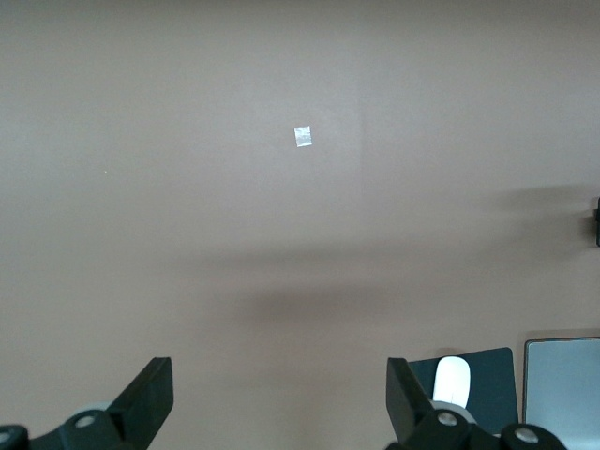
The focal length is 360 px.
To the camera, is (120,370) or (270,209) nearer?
(270,209)

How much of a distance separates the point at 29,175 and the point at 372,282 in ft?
1.949

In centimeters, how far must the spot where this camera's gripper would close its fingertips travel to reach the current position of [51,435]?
8.6

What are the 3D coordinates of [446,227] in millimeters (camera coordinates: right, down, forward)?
(237, -3, 598)

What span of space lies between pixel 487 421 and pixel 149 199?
0.706 meters

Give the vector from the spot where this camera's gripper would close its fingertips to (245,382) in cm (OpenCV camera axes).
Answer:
(-9.2, 20.7, 47.4)

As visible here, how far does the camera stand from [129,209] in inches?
23.57

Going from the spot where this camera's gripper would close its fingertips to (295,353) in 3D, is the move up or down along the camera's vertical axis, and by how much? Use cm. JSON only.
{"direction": "down", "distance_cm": 15.4}

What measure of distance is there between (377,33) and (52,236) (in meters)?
0.622

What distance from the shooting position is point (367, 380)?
63.6 cm

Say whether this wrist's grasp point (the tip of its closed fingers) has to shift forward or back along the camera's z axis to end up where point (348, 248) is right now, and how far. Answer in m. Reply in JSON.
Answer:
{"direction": "forward", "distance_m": 0.440}

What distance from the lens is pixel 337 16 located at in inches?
21.55

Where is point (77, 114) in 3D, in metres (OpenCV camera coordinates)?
(-0.360, -0.183, 0.575)

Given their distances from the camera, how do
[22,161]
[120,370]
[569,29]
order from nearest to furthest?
[569,29]
[22,161]
[120,370]

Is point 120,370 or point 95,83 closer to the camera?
point 95,83

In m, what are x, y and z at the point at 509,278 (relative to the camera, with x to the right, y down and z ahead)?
(0.349, 0.084, 0.609)

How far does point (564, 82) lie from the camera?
56.0 centimetres

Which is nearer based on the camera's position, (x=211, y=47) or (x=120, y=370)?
(x=211, y=47)

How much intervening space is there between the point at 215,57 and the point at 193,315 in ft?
1.383

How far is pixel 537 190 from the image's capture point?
1.925ft

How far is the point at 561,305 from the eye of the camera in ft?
2.016

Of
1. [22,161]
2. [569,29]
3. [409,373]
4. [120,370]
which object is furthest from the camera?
[120,370]

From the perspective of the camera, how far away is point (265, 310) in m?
0.620

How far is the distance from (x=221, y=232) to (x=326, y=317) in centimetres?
22.7

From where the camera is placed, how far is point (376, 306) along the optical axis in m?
0.617

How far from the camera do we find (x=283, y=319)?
621mm

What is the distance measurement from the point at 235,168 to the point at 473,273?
1.419 feet
